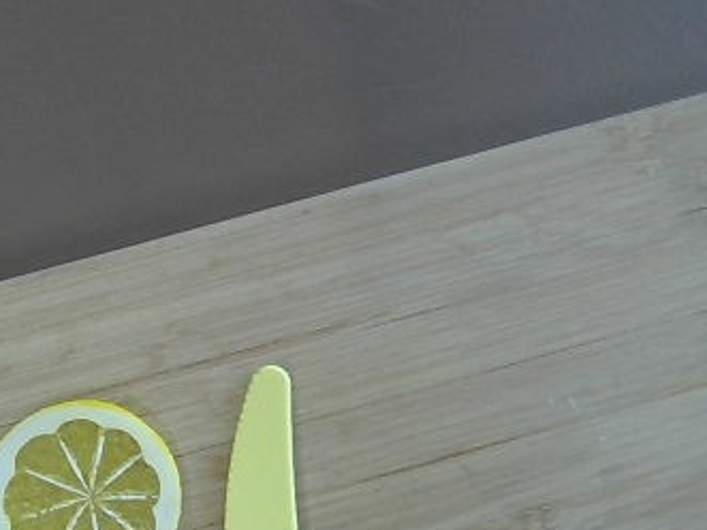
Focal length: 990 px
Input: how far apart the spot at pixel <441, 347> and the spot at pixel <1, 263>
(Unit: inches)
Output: Looks like 5.3 inches.
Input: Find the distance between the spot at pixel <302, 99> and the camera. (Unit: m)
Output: That's 0.308 meters.
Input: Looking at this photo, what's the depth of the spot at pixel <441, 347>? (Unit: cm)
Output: It's 30.2 centimeters away.
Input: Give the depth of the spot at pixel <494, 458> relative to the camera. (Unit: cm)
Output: Its depth is about 30.6 centimeters.
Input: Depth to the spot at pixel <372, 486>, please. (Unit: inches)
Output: That's 11.7 inches.
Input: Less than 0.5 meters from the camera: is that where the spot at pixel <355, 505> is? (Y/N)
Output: Y.
